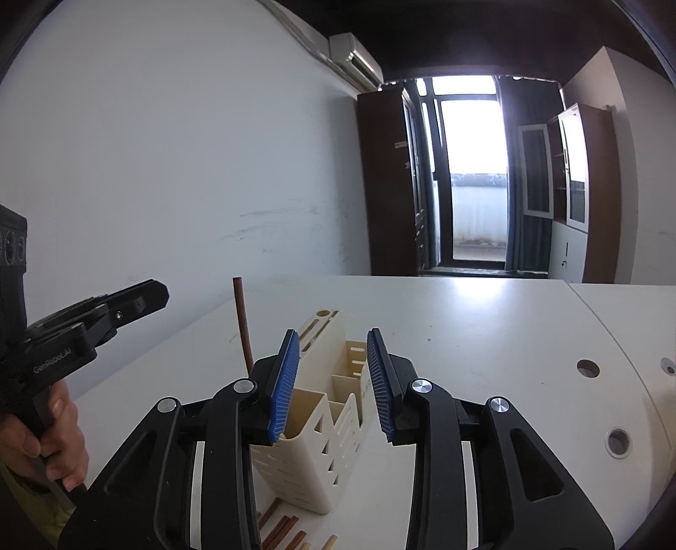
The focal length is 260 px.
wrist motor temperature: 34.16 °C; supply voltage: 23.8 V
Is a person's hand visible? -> Yes, at the left edge.
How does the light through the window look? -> Very bright and overexposed.
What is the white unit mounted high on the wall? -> It is an air conditioner.
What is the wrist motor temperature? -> 34.16 °C
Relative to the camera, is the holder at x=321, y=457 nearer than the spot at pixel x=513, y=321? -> yes
